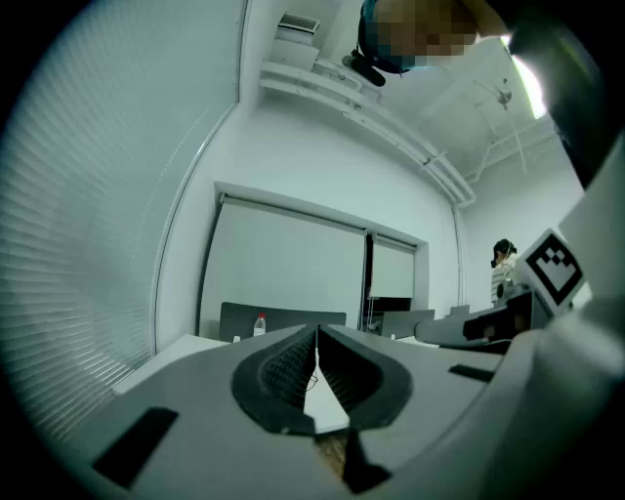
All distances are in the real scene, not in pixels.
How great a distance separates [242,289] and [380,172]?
1.71 meters

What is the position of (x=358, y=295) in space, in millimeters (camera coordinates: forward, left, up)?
(1236, -391, -396)

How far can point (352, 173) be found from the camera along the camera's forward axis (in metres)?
1.25

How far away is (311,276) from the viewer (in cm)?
111.9

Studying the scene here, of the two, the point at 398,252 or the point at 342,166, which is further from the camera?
the point at 398,252

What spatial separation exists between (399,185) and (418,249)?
822 mm

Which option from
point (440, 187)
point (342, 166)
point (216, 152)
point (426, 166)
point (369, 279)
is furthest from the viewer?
point (440, 187)

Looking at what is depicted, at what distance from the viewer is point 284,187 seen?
1008mm

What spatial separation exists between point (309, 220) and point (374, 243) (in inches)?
28.92

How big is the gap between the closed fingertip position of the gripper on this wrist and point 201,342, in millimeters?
955

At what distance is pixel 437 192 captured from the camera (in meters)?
1.88

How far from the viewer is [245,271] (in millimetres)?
975

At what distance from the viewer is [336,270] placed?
119.8 centimetres

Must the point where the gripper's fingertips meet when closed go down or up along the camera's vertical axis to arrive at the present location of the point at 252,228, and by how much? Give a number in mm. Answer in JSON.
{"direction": "up", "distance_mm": 221}

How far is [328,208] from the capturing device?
3.640ft

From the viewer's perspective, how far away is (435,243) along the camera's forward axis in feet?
5.14

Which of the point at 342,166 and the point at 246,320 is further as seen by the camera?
the point at 342,166

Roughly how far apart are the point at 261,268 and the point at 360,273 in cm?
84.1

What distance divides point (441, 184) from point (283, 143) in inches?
89.81

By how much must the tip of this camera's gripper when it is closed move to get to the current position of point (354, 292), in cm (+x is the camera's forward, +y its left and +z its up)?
(111.8, -34.4, -31.1)

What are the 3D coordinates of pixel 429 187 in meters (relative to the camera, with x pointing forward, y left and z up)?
(1.779, -1.717, 0.940)

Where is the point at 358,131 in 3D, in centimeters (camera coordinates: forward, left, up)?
(141.5, -52.2, 140.7)

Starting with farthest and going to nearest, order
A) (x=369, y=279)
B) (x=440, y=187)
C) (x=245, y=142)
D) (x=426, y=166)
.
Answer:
(x=440, y=187) → (x=426, y=166) → (x=369, y=279) → (x=245, y=142)

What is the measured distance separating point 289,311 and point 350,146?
1.61m

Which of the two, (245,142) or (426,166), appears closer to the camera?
(245,142)

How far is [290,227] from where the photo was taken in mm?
1129

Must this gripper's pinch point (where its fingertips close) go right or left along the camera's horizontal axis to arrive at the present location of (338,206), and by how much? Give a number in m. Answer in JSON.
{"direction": "right", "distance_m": 0.182}
